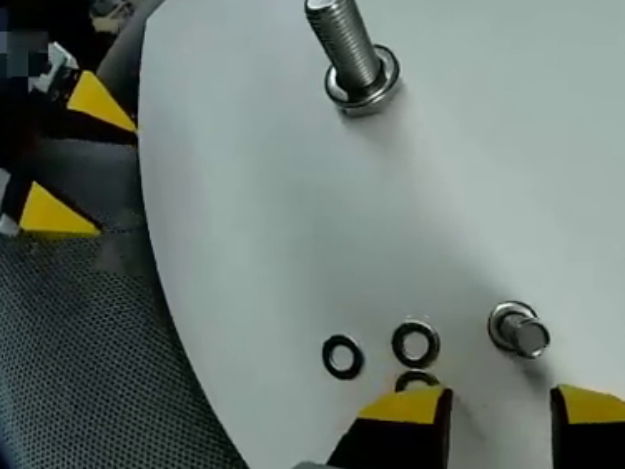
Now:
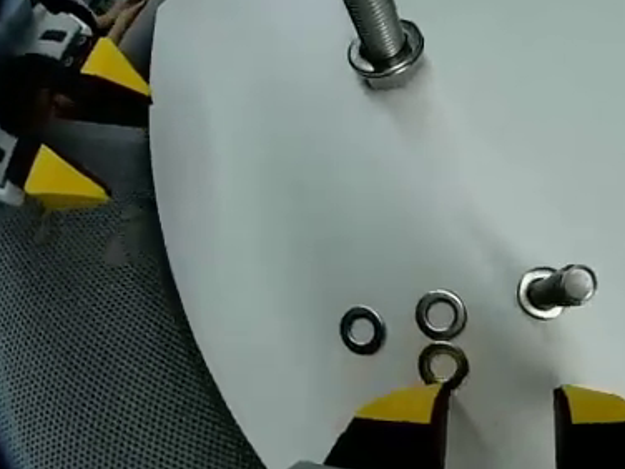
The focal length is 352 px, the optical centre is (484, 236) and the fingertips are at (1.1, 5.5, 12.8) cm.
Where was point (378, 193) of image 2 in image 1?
[356, 222]
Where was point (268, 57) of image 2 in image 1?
[250, 79]
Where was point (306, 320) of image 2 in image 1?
[289, 344]
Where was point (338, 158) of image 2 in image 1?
[317, 187]
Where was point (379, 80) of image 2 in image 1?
[356, 110]
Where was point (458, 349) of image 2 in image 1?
[433, 377]
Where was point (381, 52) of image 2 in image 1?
[357, 81]
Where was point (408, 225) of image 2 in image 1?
[385, 254]
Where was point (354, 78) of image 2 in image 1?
[332, 107]
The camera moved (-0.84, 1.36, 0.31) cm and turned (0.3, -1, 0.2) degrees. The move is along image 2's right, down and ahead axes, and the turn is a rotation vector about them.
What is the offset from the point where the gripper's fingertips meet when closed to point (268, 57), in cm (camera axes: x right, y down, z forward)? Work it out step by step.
Same point in image 1: (250, 79)
Lens distortion: too large to triangulate
Estimated depth ≈ 16.6 cm
Right of the camera ≈ -13.4 cm
Down from the camera ≈ -11.1 cm
From the fingertips = (right, down, depth) − fingertips = (-13.4, -11.1, 16.6) − (1.1, 5.5, 12.8) = (-14.5, -16.6, 3.8) cm
Between the fingers? no
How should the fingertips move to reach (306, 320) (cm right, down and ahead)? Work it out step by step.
Same point in image 1: (289, 344)
Lens distortion: too large to triangulate
Estimated depth ≈ 13.3 cm
Right of the camera ≈ -7.6 cm
Down from the camera ≈ 3.6 cm
From the fingertips = (right, down, depth) − fingertips = (-7.6, 3.6, 13.3) − (1.1, 5.5, 12.8) = (-8.7, -1.9, 0.5) cm
Between the fingers? no
